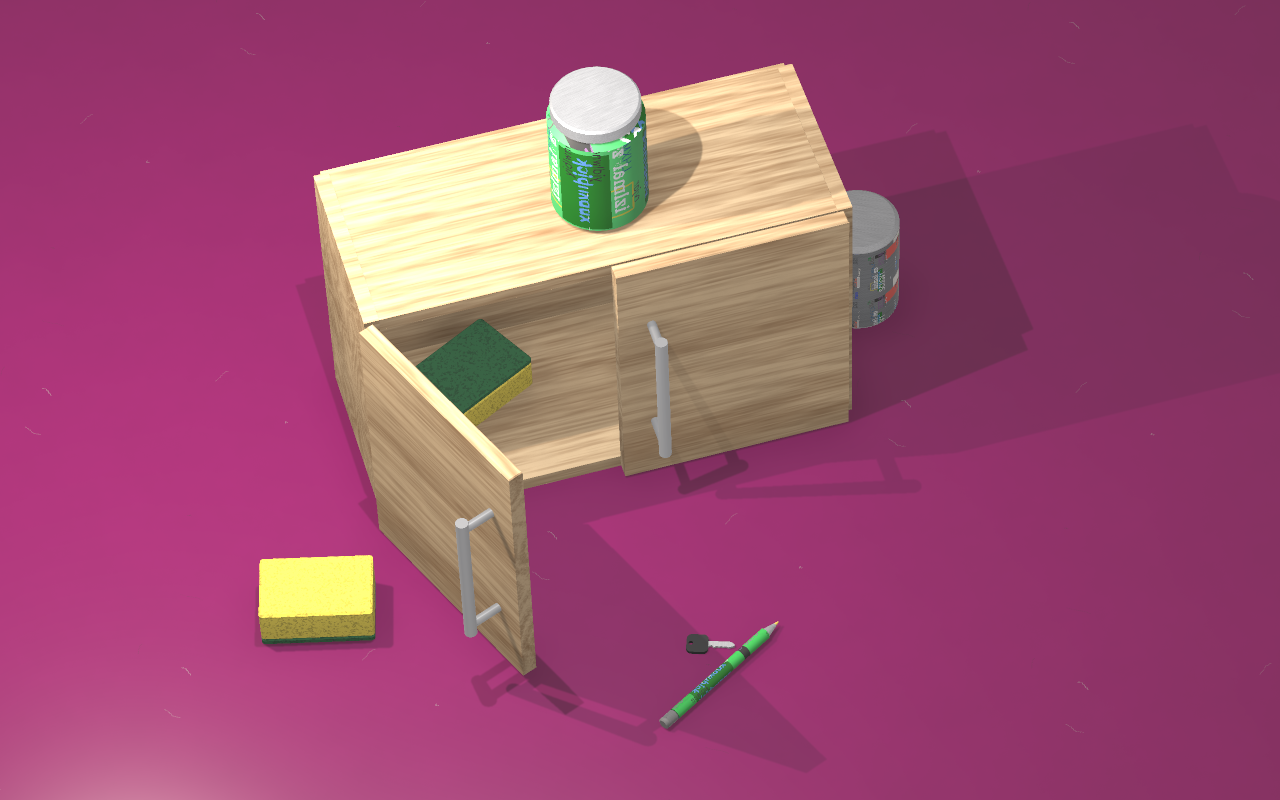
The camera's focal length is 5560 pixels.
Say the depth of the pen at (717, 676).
469 cm

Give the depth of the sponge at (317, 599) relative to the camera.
472 cm

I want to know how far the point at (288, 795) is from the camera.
464 cm

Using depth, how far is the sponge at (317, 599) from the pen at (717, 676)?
35 cm

